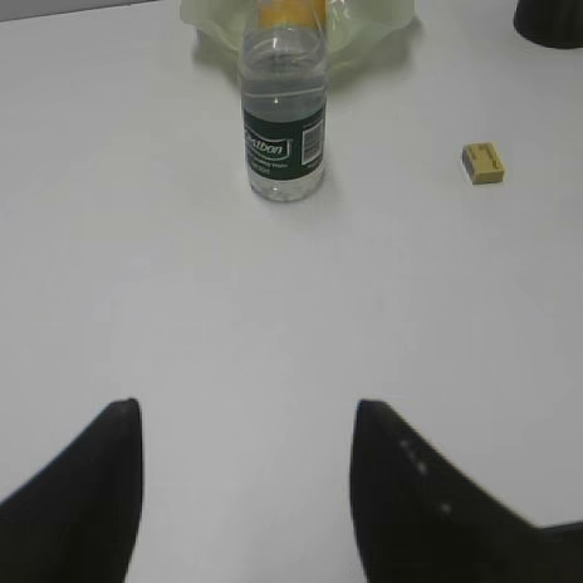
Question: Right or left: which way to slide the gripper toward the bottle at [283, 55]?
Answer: right

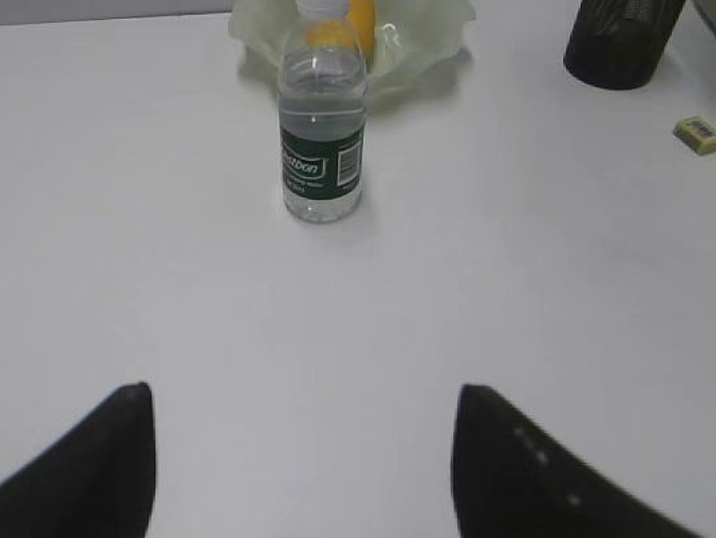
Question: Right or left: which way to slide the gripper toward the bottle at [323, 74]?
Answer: right

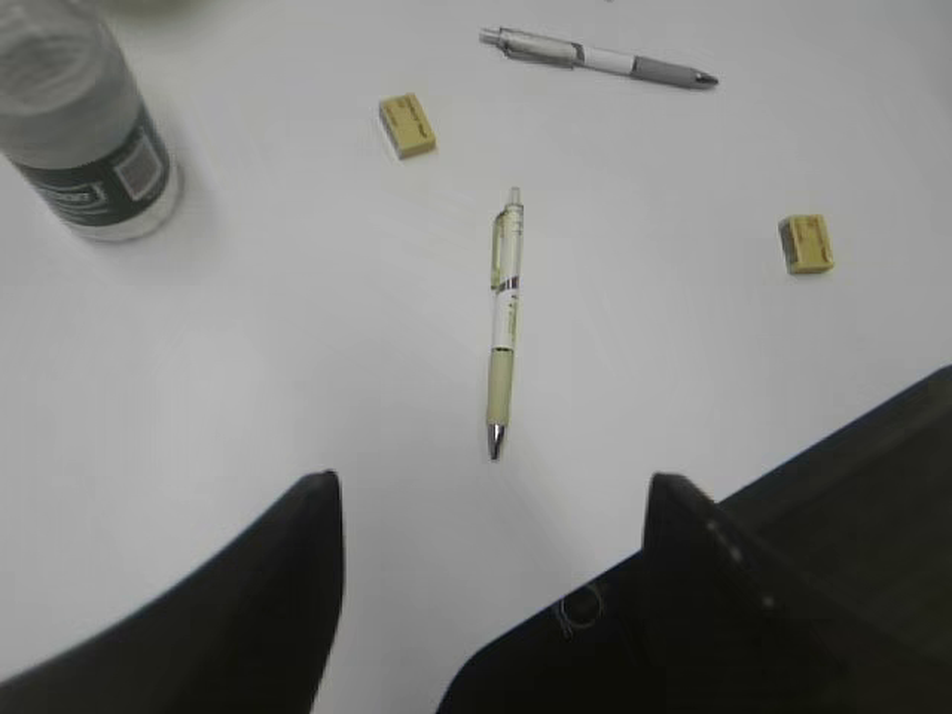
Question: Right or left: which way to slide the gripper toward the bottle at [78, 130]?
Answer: left

